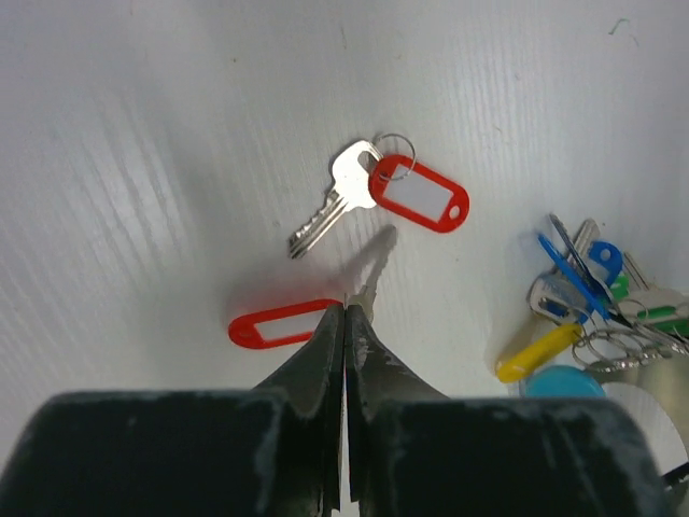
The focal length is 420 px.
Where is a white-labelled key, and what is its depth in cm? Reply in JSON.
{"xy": [348, 194], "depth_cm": 16.4}
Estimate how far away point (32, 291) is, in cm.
14.1
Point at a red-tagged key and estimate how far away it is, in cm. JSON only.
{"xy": [424, 198], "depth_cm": 17.4}
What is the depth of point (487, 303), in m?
0.204
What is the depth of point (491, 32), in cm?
16.3
